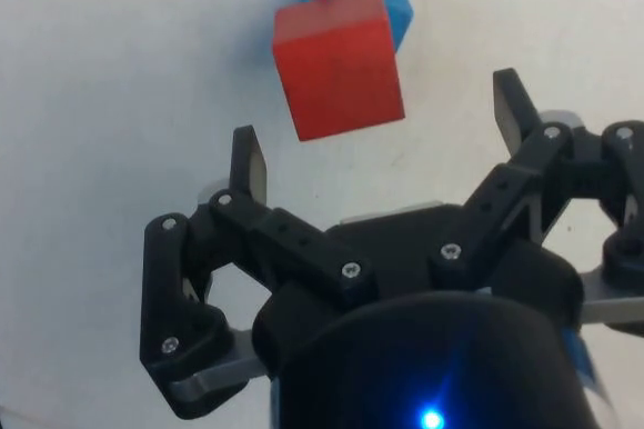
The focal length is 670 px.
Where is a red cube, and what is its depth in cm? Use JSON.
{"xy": [333, 50], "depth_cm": 28.1}
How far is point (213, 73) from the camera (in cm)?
39.5
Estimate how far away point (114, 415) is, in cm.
56.3
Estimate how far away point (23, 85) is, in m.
0.40
